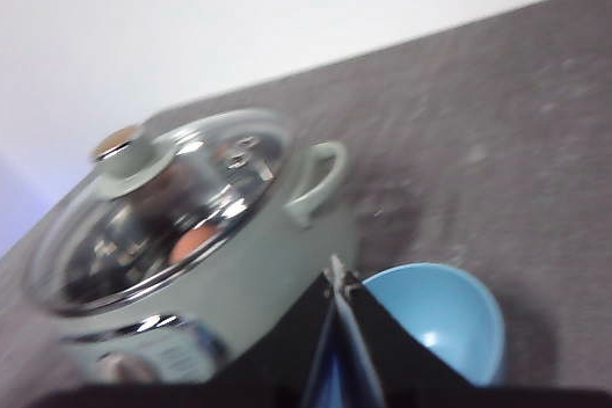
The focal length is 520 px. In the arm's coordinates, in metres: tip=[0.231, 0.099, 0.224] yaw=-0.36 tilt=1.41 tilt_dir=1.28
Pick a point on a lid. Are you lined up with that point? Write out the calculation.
Lid: pixel (117, 248)
Spot straight below the gripper: below the picture
Gap right in the picture ≈ -0.260 m
Gap up in the picture ≈ 0.274 m
Picture right, in the arm's axes = (cos(yaw), sin(yaw)) = (cos(-0.36), sin(-0.36)) = (0.936, -0.352)
Picture up, in the arm's axes = (-sin(yaw), cos(yaw)) = (0.352, 0.936)
Move = gap right * picture right + gap up * picture up = -0.260 * (0.936, -0.352) + 0.274 * (0.352, 0.936) = (-0.147, 0.348) m
Target = tip + move = (0.231, 0.099) + (-0.147, 0.348) = (0.084, 0.447) m
Length of the move = sqrt((-0.147)^2 + 0.348^2) = 0.378 m
Lined up (within 0.02 m)? 0.378 >= 0.02, so no
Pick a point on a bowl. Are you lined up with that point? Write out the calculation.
Bowl: pixel (450, 312)
Spot straight below the gripper: below the picture
Gap right in the picture ≈ 0.011 m
Gap up in the picture ≈ 0.145 m
Picture right, in the arm's axes = (cos(yaw), sin(yaw)) = (cos(-0.36), sin(-0.36)) = (0.936, -0.352)
Picture up, in the arm's axes = (-sin(yaw), cos(yaw)) = (0.352, 0.936)
Move = gap right * picture right + gap up * picture up = 0.011 * (0.936, -0.352) + 0.145 * (0.352, 0.936) = (0.061, 0.132) m
Target = tip + move = (0.231, 0.099) + (0.061, 0.132) = (0.292, 0.231) m
Length of the move = sqrt(0.061^2 + 0.132^2) = 0.145 m
Lined up (within 0.02 m)? 0.145 >= 0.02, so no
